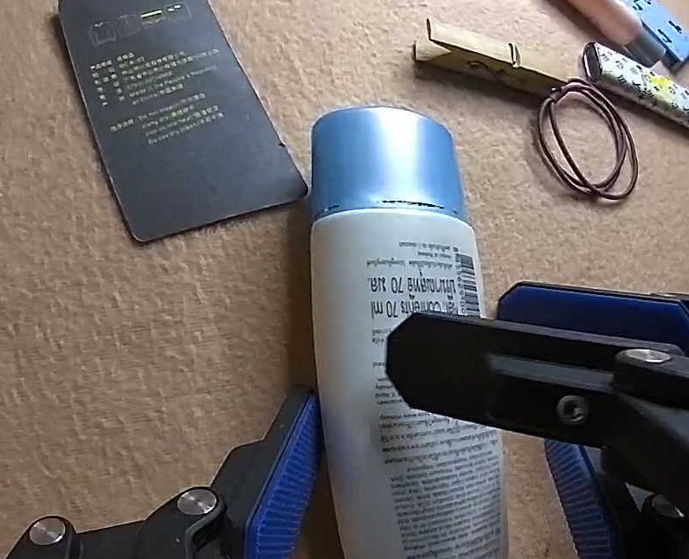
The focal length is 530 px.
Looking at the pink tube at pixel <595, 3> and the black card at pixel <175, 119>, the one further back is the pink tube.
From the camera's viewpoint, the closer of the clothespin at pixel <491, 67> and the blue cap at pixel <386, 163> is the blue cap.
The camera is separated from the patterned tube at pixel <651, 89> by 0.197 metres.
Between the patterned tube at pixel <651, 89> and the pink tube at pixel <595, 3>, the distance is 0.049 metres.
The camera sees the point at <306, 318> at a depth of 0.137 metres.
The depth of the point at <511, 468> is 0.139 metres.
